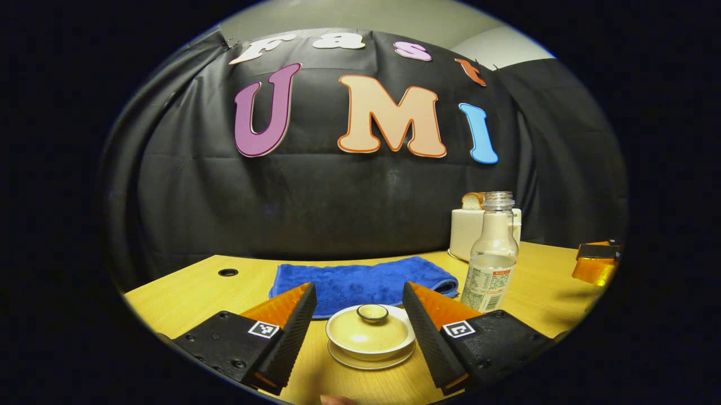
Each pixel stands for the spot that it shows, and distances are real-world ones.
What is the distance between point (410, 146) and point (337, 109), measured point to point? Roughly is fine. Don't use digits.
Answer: twenty-five centimetres
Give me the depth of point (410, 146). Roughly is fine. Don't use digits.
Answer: forty-nine centimetres
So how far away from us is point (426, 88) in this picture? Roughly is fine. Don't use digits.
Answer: fifty centimetres
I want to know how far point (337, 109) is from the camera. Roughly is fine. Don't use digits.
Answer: forty-five centimetres
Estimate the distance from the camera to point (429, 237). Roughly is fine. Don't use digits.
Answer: fifty-two centimetres
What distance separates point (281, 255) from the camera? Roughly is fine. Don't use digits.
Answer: forty-eight centimetres
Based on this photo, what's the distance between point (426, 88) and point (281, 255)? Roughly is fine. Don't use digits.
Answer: eighty-one centimetres
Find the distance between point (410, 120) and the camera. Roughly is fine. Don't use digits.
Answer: forty-eight centimetres
